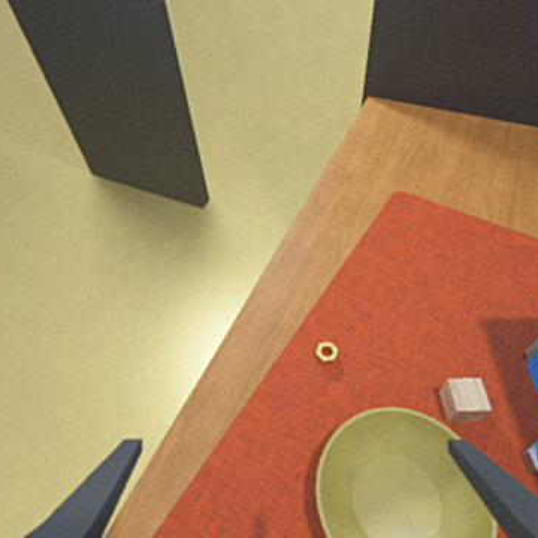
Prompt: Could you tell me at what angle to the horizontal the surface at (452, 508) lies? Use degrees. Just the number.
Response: 36

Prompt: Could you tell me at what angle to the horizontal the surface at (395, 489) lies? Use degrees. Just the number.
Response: 0

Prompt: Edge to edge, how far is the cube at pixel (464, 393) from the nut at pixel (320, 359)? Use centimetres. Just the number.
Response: 10.2

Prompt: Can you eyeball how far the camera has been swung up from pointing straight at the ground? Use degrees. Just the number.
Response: 39

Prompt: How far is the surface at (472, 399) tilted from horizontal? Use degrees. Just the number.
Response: 0

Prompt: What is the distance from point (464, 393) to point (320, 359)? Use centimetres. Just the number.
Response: 13.2

